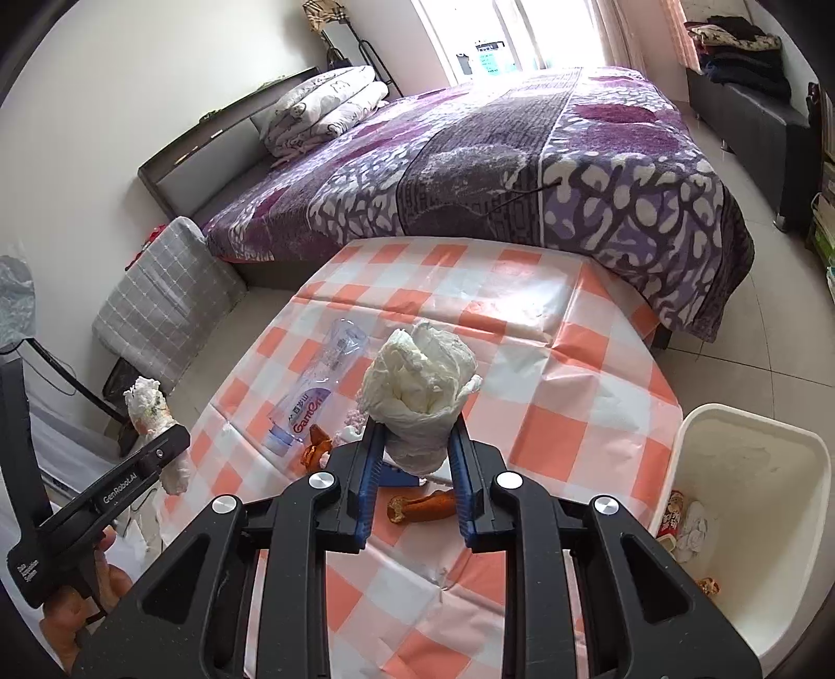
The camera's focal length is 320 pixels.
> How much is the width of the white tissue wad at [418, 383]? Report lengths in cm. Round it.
3 centimetres
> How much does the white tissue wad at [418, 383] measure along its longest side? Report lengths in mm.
49 millimetres
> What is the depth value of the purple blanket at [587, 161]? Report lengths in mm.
349 millimetres
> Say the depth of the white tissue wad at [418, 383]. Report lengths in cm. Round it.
10 centimetres
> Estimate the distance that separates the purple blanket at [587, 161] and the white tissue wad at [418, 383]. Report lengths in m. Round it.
0.43 metres
